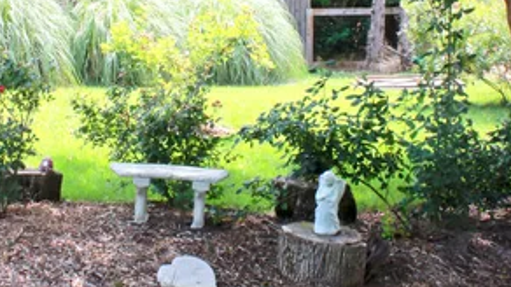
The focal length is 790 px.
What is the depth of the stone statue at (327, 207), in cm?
369.1
